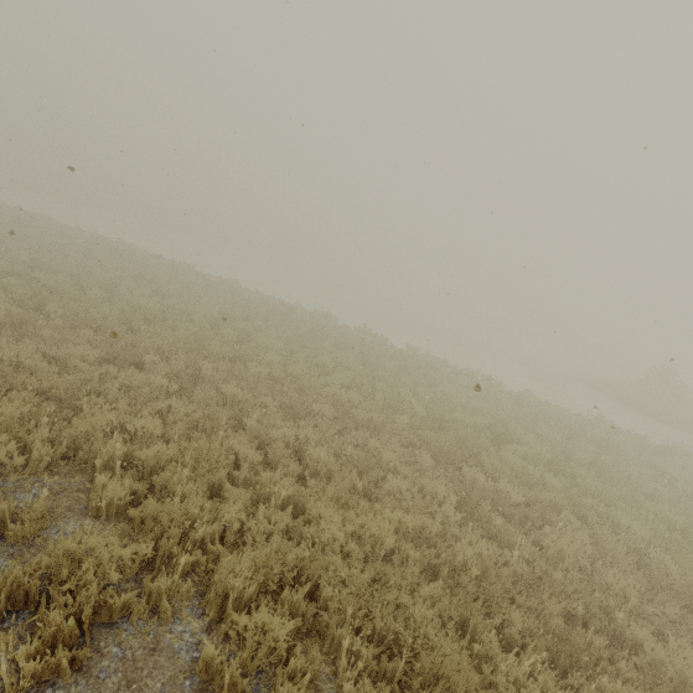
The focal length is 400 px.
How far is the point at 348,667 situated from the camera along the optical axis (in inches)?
156

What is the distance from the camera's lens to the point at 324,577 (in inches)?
180

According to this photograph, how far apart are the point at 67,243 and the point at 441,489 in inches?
797

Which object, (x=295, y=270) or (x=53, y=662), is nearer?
(x=53, y=662)

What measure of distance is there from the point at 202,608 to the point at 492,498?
543cm

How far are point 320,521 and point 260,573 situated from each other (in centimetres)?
122

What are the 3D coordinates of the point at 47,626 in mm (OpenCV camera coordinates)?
(-2298, 2149, 3038)

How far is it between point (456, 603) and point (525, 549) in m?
2.11

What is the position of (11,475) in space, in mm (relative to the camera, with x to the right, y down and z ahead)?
(-3717, 1428, 4319)

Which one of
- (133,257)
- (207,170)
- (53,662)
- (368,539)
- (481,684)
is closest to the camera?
(53,662)

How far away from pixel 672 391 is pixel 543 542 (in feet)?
92.3

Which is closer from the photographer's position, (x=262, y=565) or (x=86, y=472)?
(x=262, y=565)

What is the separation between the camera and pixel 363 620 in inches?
166

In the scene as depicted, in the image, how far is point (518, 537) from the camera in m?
5.89

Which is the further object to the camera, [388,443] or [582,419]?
[582,419]

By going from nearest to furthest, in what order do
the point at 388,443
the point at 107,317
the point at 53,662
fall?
the point at 53,662 < the point at 388,443 < the point at 107,317

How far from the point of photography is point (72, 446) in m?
5.61

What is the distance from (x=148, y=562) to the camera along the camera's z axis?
4239 mm

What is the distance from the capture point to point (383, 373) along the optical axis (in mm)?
12807

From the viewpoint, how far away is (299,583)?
186 inches

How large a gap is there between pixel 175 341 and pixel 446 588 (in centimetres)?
845
